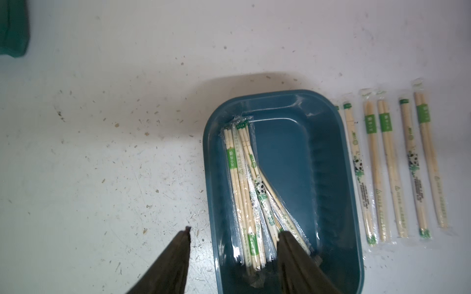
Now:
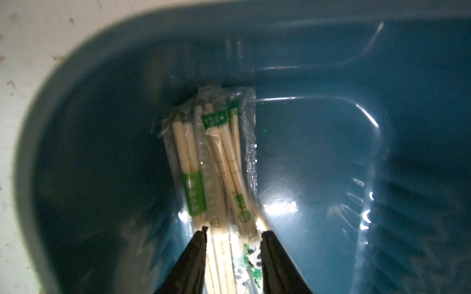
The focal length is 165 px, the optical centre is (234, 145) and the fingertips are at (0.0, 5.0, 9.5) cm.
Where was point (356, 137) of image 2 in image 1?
[297, 133]
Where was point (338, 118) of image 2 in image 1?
[288, 126]
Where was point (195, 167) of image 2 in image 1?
[232, 146]
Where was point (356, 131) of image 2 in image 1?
[296, 131]
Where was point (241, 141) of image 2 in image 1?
[250, 134]
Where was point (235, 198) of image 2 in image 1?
[249, 156]
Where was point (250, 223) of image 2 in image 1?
[256, 168]
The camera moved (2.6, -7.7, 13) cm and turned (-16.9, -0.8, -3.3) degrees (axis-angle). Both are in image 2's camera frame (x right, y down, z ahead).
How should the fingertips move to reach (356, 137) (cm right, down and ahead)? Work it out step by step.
Same point in image 1: (297, 133)
Lens distortion: small
Without the rotation = (297, 133) rotated by (16.9, 0.8, 3.3) degrees = (306, 85)
Parallax in y = 85 - 137 = -52 px
Pixels from centre = 85 - 145 = -60 px
Depth = (focal length × move down - pixels from centre × move ahead) / parallax = (165 × (-7.7) - (-60) × 13) / (-52) = (-1270.5 - (-780)) / (-52) = -490.5 / (-52) = 9.4 cm
Right of the camera = (x - centre x) × depth / focal length = (356 - 234) × 9.4 / 165 = 7.0 cm
Down from the camera = (y - centre y) × depth / focal length = (137 - 145) × 9.4 / 165 = -0.5 cm
Offset = (right, down, depth) - fingertips = (7.0, -0.5, 9.4) - (0.0, 5.0, 9.5) = (7.0, -5.5, -0.1) cm
Between the fingers? no
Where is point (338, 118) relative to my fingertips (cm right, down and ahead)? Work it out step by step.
Same point in image 1: (288, 126)
Lens distortion: small
Without the rotation = (288, 126) rotated by (16.9, 0.8, 3.3) degrees = (298, 77)
Parallax in y = 77 - 118 = -41 px
Pixels from centre = 77 - 145 = -68 px
Depth = (focal length × move down - pixels from centre × move ahead) / parallax = (165 × (-7.7) - (-68) × 13) / (-41) = (-1270.5 - (-884)) / (-41) = -386.5 / (-41) = 9.4 cm
Right of the camera = (x - centre x) × depth / focal length = (338 - 234) × 9.4 / 165 = 5.9 cm
Down from the camera = (y - centre y) × depth / focal length = (118 - 145) × 9.4 / 165 = -1.5 cm
Offset = (right, down, depth) - fingertips = (5.9, -1.5, 9.4) - (0.0, 5.0, 9.5) = (5.9, -6.5, -0.1) cm
Between the fingers? no
